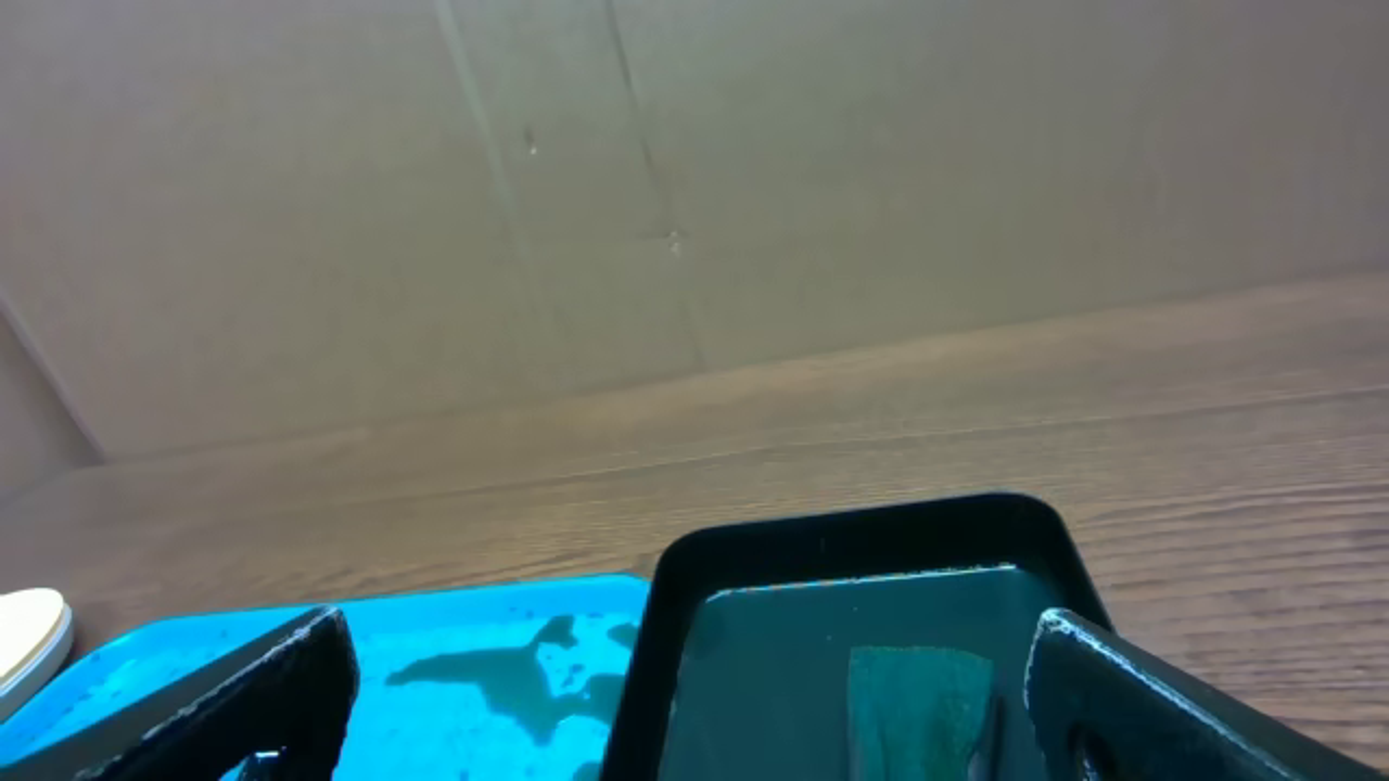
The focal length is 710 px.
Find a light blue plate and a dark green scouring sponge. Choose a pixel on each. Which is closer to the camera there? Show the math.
Light blue plate: pixel (493, 662), depth ≈ 37.3 cm
Dark green scouring sponge: pixel (923, 706), depth ≈ 25.2 cm
Comparison: 25.2 < 37.3
Answer: dark green scouring sponge
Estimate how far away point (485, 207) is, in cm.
64.2
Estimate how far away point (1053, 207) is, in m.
0.551
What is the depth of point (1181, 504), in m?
0.355
